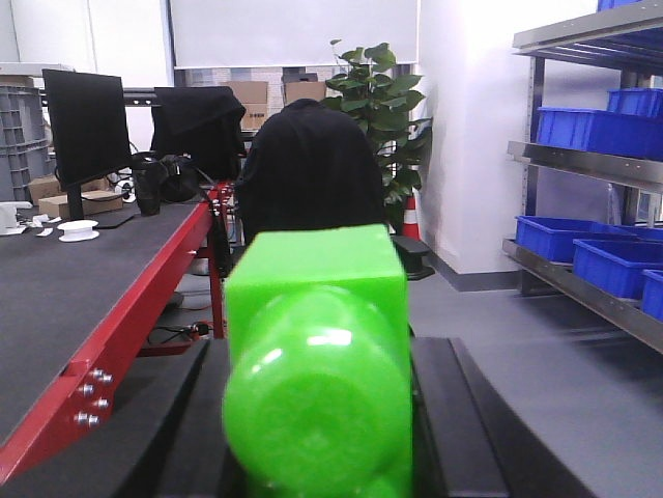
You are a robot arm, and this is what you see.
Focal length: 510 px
**Question:** How far from the camera would you say the green block near (311, 279) is? In metres, please.
**Answer:** ~0.09 m

**Question:** What depth would a depth sensor at the camera report for the spot at (448, 34)? In metres, please.
**Answer:** ~2.80 m

**Question:** Estimate how far the green block near (311, 279) lies from the spot at (465, 248) in the physical scene. In metres, please.
**Answer:** ~2.80 m

**Question:** Camera distance of the spot at (642, 136)? In metres, please.
**Answer:** ~2.04 m

**Question:** Depth to the spot at (465, 248), please. In metres, please.
**Answer:** ~2.77 m

